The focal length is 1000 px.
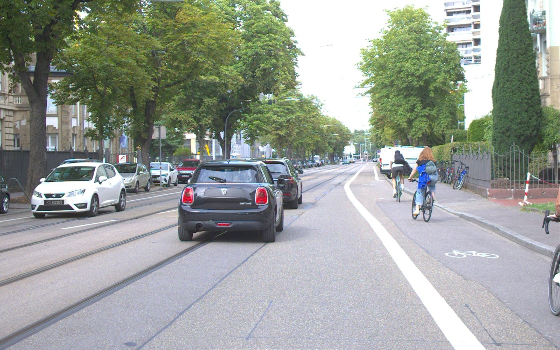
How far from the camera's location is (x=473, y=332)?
888 centimetres

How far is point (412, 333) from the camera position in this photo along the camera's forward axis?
8.75 metres

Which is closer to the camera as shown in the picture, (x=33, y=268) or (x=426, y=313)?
(x=426, y=313)

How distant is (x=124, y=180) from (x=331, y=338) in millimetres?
20552

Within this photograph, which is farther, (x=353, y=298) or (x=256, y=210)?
(x=256, y=210)

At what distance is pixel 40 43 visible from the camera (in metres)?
35.1

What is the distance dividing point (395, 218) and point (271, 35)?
56.2m

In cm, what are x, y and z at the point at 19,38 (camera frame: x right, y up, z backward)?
(-910, 463, -3516)

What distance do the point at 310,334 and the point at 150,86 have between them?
39.8 metres

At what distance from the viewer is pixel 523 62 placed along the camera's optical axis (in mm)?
32150

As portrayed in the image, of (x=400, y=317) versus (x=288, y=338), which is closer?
(x=288, y=338)

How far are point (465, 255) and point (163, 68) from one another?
130 ft

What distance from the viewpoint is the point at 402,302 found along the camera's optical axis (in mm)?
10529

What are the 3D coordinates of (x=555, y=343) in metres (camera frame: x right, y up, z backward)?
(2.37, -1.46, -8.55)

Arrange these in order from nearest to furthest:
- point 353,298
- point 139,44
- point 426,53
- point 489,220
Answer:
point 353,298 < point 489,220 < point 139,44 < point 426,53

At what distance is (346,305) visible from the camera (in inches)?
403

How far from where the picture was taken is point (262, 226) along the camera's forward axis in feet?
54.1

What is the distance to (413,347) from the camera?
8100mm

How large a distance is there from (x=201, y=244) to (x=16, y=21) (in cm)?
1839

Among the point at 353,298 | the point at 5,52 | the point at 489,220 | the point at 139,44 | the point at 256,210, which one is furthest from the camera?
the point at 139,44

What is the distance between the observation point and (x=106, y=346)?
312 inches

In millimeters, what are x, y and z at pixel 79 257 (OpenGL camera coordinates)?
(-2945, -1275, -14831)

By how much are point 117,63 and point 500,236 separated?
28922 millimetres
